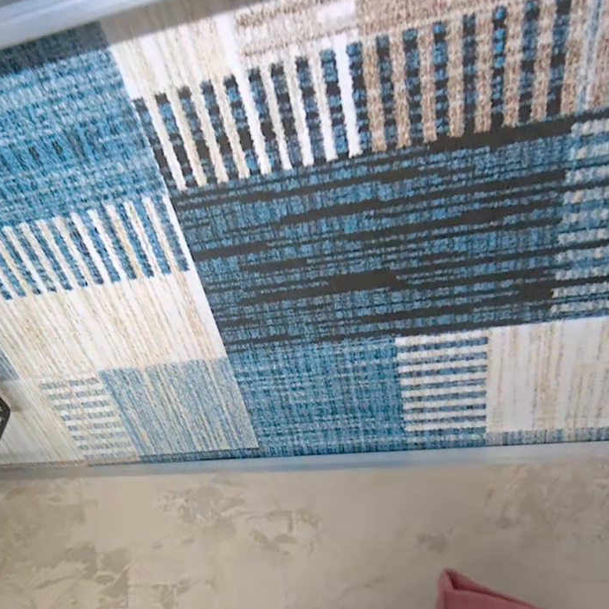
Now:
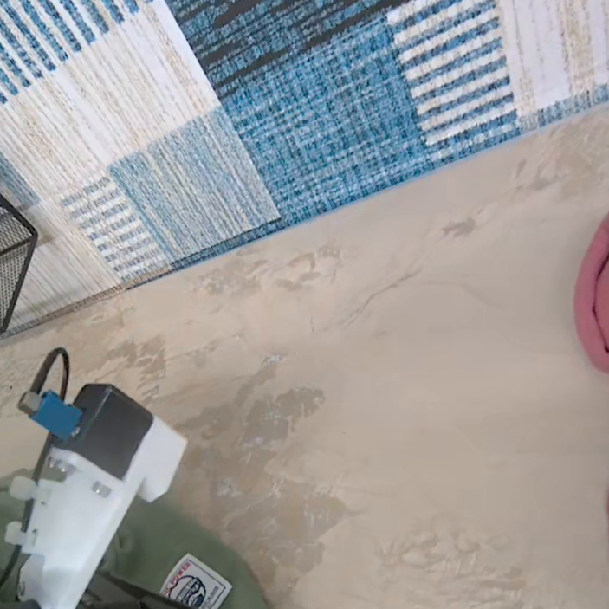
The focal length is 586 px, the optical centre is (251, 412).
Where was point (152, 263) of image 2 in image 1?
[120, 451]
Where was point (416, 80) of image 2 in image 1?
[407, 387]
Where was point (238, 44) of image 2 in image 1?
[257, 321]
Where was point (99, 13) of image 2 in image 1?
[130, 264]
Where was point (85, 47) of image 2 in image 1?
[107, 283]
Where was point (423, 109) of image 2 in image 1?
[408, 406]
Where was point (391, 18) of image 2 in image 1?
[398, 342]
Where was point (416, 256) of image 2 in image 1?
[390, 559]
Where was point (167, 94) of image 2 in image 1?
[178, 336]
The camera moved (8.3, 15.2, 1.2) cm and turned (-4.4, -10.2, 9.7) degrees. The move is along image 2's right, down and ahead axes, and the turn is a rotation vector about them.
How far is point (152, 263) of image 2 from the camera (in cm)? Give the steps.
Match in image 1: (120, 451)
Lens distortion: small, but non-square pixels can throw off triangulation
Depth ≈ 62.4 cm
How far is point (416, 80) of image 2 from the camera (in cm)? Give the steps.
Match in image 1: (407, 387)
Lens distortion: small, but non-square pixels can throw off triangulation
Depth ≈ 44.9 cm
